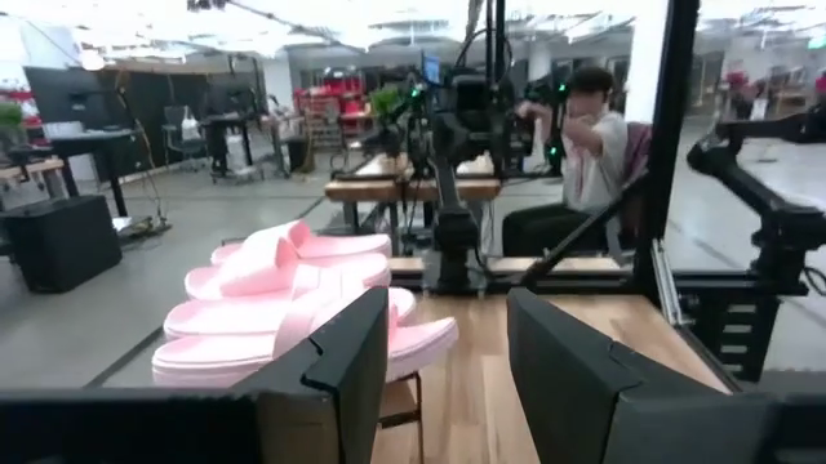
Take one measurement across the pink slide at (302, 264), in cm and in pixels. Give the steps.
Actual span ≈ 25.1 cm
Opposite edges: (188, 274), (386, 257)
Span in pixels = √((386 − 188)² + (274 − 257)²) = 199 px
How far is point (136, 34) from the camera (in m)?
4.908
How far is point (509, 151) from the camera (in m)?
0.576
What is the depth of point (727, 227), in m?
3.530
